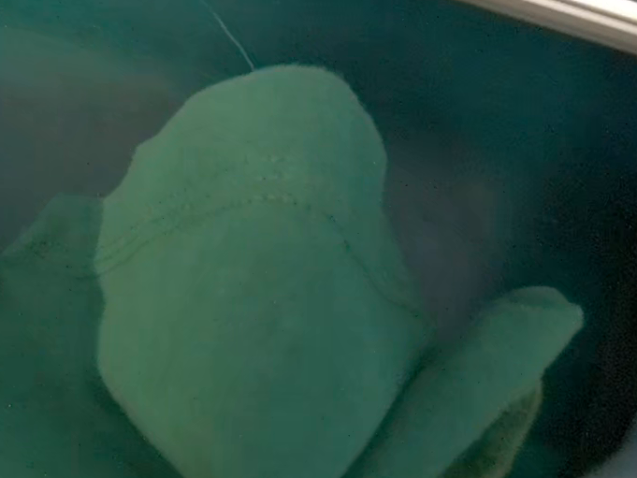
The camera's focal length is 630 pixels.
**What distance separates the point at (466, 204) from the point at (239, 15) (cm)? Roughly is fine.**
Approximately 10 cm.

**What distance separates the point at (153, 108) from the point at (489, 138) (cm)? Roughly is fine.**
Approximately 12 cm.

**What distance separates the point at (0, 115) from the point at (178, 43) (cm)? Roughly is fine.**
Approximately 7 cm.

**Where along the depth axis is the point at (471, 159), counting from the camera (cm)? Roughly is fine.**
Approximately 24 cm.

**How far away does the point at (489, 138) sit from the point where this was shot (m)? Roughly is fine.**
Approximately 0.24 m.

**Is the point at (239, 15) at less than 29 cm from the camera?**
Yes.

